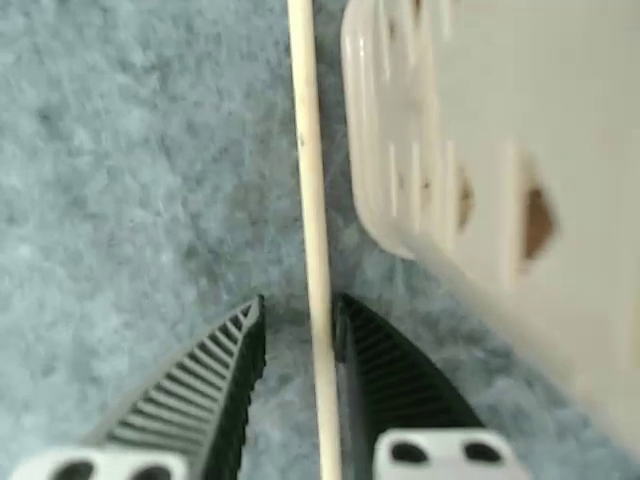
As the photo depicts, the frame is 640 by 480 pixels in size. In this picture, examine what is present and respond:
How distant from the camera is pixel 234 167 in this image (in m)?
0.134

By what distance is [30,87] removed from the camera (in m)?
0.128

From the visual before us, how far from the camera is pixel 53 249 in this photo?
0.140m

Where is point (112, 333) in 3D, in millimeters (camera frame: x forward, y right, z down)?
(148, -65, 31)

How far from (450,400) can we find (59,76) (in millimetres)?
129

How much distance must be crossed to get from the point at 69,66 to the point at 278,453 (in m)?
0.140

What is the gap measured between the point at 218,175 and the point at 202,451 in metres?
0.079

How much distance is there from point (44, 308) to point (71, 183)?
0.042 metres

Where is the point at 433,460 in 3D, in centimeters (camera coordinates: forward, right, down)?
(6.9, 1.8, 3.4)

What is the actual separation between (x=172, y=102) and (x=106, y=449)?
91 millimetres

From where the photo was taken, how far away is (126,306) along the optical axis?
145 mm

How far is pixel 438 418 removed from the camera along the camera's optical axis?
0.080 meters

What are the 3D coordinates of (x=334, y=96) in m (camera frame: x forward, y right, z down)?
(0.127, 0.006, -0.040)

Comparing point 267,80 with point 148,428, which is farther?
point 267,80

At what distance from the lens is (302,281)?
143 mm

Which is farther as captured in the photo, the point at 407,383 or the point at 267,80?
the point at 267,80

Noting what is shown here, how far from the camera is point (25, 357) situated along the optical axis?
15.1 cm

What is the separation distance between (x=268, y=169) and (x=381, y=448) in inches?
3.37

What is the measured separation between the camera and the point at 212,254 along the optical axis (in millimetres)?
141

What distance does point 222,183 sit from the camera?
13.5cm
